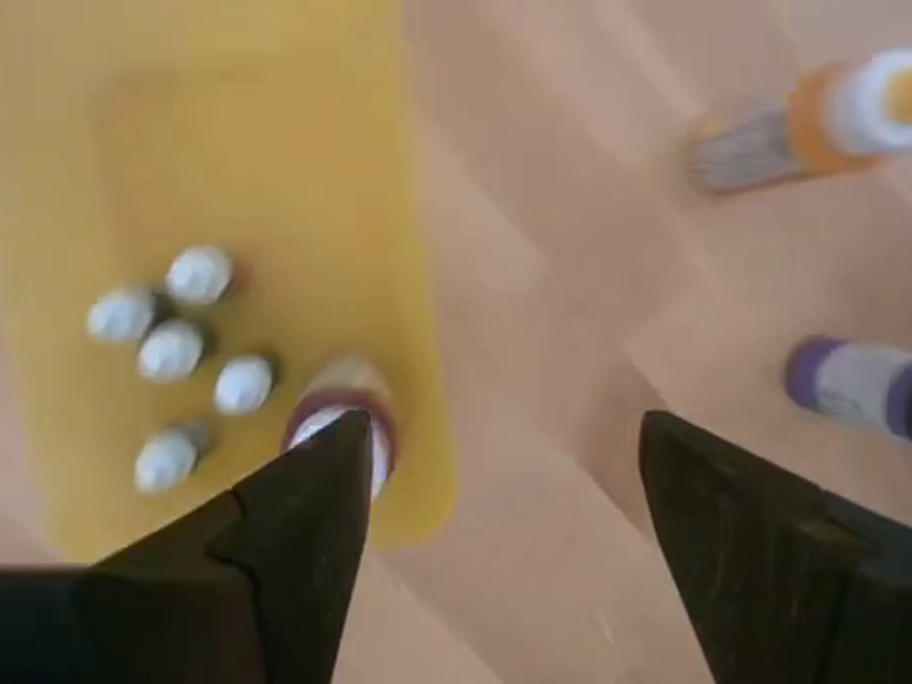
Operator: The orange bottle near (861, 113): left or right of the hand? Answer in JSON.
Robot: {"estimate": "right"}
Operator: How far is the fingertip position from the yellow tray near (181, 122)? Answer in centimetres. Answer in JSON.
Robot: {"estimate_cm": 20.1}
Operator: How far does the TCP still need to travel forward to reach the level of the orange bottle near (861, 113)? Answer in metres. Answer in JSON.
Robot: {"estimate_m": 0.087}
